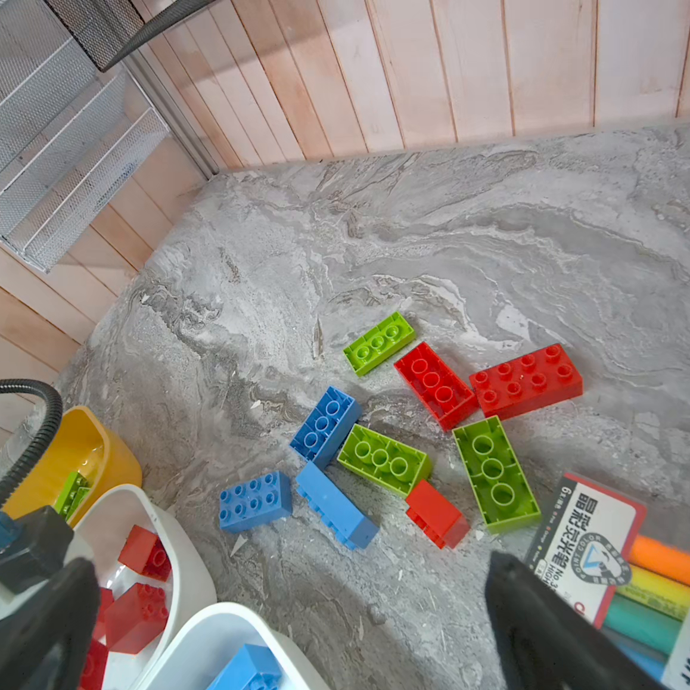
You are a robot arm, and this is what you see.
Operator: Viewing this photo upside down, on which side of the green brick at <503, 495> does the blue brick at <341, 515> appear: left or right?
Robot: right
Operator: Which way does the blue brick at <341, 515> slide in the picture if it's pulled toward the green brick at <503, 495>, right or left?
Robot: right
